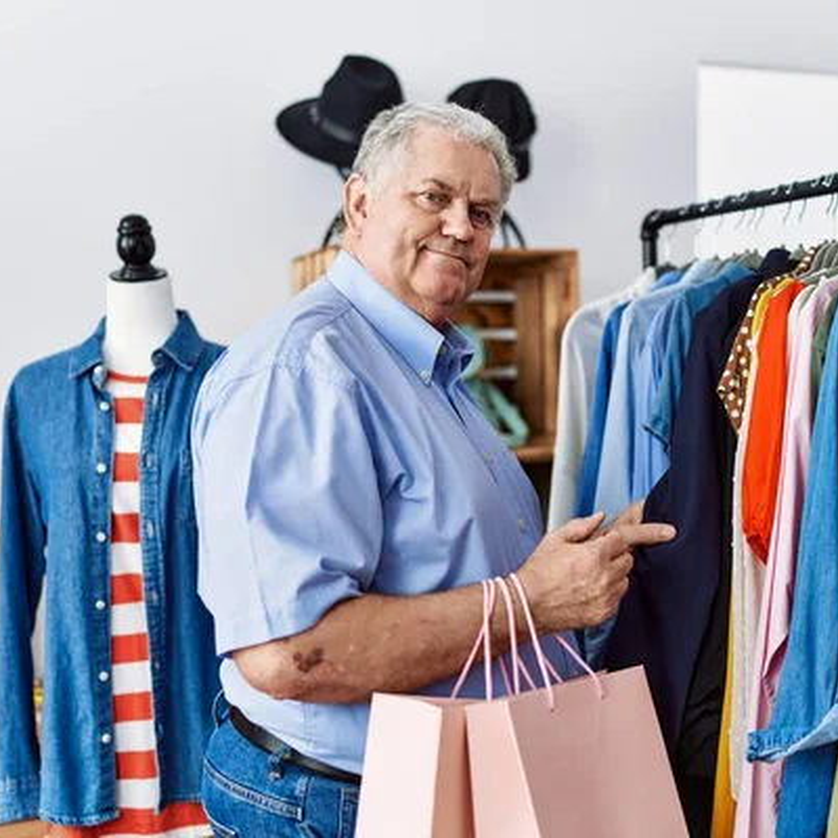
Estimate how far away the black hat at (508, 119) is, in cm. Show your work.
Endpoints: (453, 89), (529, 176)
True size ~ 27.9 cm
Size in the image = sqrt((529 - 453)**2 + (176 - 89)**2) = 116 px
Focal length ~ 1270 px
Distance = focal length * true size / size in the image = 1270 * 27.9 / 116 = 305.5 cm
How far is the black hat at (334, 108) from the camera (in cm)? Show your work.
Endpoints: (379, 59), (303, 153)
True size ~ 27.8 cm
Size in the image = sqrt((379 - 303)**2 + (153 - 59)**2) = 121 px
Distance = focal length * true size / size in the image = 1270 * 27.8 / 121 = 291.8 cm
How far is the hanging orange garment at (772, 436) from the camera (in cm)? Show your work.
Endpoints: (790, 280), (754, 555)
True size ~ 36.4 cm
Size in the image = sqrt((790 - 754)**2 + (555 - 280)**2) = 277 px
Distance = focal length * true size / size in the image = 1270 * 36.4 / 277 = 166.9 cm
